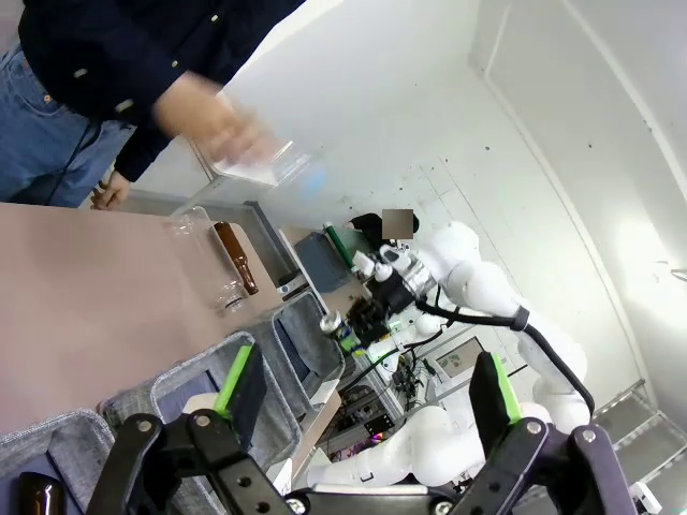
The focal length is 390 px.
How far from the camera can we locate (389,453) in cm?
73.2

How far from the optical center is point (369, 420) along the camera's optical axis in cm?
125.9

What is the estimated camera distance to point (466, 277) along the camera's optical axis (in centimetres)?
74.6

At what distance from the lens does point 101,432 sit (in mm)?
289

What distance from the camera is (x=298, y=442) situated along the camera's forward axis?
1.941 feet

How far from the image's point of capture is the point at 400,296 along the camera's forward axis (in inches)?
29.73

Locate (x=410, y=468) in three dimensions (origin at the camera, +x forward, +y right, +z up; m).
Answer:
(0.710, 0.154, -0.412)

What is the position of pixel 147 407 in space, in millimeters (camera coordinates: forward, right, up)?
(366, -200, -151)

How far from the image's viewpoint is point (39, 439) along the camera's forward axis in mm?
259

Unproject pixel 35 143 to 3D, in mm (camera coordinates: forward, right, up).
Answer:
(485, -492, 202)

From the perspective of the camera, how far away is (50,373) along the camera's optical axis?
1.269 feet

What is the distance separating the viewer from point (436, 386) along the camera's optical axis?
1.273 metres

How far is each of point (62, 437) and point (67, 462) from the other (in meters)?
0.030
